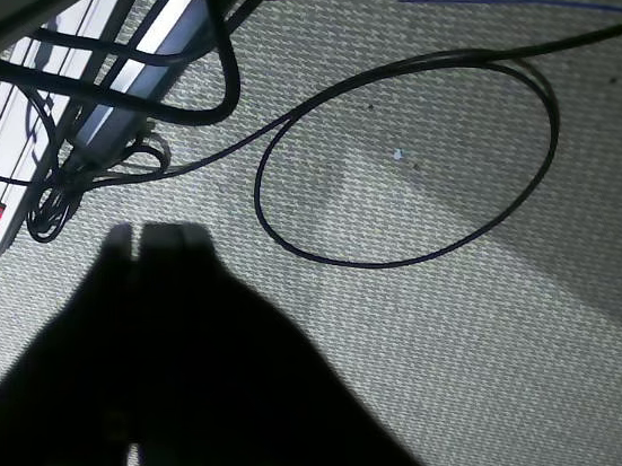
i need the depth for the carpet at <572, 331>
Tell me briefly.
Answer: The carpet at <572, 331> lies at roughly 70.2 cm from the camera.
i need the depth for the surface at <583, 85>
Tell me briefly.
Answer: The surface at <583, 85> lies at roughly 56.0 cm from the camera.
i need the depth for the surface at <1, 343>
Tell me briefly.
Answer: The surface at <1, 343> lies at roughly 71.1 cm from the camera.
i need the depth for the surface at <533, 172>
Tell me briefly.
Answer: The surface at <533, 172> lies at roughly 60.2 cm from the camera.
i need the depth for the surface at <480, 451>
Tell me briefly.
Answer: The surface at <480, 451> lies at roughly 81.1 cm from the camera.
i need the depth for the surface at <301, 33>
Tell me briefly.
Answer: The surface at <301, 33> lies at roughly 52.5 cm from the camera.
